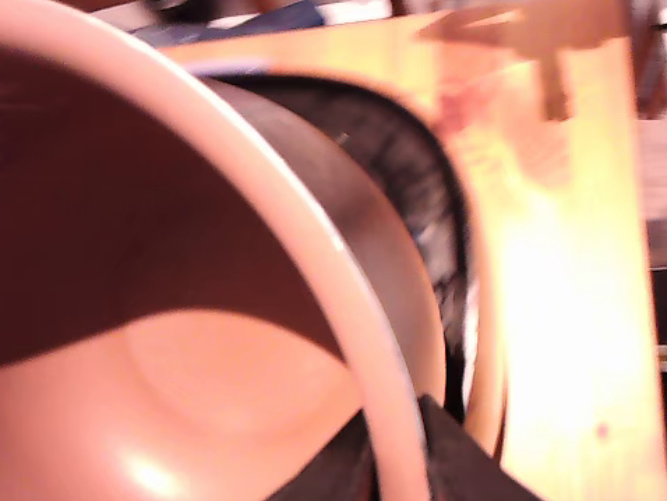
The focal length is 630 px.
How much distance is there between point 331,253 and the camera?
0.294 feet

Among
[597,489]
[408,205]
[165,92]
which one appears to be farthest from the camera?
[597,489]

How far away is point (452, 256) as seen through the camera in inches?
9.81

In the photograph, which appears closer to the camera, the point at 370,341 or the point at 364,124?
the point at 370,341

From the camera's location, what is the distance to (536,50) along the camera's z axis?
45.6 cm

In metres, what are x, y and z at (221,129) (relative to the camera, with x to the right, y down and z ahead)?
(-0.015, -0.017, 0.089)

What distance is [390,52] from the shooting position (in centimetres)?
48.5

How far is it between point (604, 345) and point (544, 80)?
0.633 ft

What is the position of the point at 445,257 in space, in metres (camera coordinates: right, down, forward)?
(0.045, 0.003, 0.250)

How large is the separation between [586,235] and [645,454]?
0.138 m

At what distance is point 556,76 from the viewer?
0.445 m

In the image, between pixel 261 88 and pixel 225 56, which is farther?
pixel 225 56

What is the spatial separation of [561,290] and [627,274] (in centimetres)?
4.1

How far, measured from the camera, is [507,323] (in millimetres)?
396

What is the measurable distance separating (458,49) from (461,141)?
7.8 cm

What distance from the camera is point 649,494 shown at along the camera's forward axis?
13.67 inches

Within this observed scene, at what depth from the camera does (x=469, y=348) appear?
233 mm

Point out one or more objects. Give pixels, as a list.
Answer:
- pot [175, 356]
